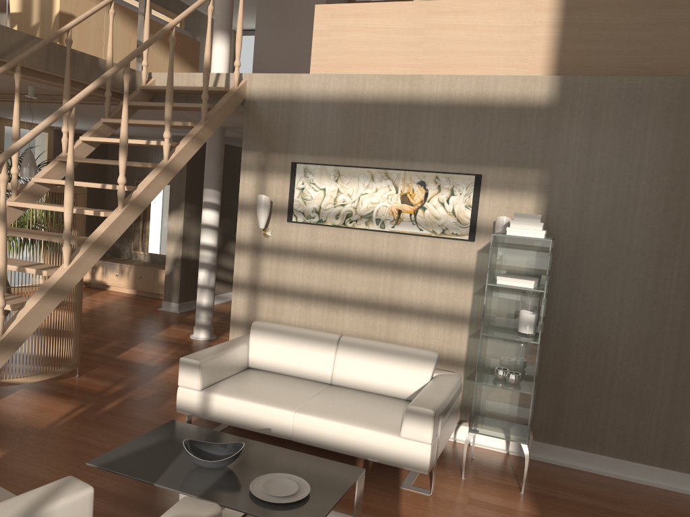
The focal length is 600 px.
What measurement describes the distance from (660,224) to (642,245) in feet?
0.56

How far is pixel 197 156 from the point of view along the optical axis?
8.13 meters

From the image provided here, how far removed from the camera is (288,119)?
191 inches

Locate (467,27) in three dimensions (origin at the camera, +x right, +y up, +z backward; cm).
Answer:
(92, 174, -449)

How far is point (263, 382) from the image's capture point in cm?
422

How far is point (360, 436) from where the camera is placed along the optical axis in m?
3.60

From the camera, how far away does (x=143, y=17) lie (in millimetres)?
5279

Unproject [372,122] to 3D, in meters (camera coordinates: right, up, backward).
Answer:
(0.21, 1.05, -4.60)

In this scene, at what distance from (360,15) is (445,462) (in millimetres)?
3461

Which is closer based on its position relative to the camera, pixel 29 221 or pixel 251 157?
pixel 251 157

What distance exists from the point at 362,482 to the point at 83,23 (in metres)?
5.21

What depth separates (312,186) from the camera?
4.81 m

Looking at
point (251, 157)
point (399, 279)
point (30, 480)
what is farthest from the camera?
point (251, 157)

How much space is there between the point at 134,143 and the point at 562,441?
3773 mm

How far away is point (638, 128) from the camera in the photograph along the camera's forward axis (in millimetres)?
3944

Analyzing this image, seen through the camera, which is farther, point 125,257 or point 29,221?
point 125,257

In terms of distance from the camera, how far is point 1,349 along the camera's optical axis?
3.09 m

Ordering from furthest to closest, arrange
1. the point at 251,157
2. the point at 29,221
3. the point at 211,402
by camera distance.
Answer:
1. the point at 29,221
2. the point at 251,157
3. the point at 211,402

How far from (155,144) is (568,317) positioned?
3.19m

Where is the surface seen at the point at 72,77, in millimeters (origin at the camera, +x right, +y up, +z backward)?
(-2111, 1401, -4629)

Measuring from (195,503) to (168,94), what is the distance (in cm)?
287

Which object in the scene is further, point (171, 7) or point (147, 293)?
point (171, 7)

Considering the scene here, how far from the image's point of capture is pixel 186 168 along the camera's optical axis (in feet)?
26.0
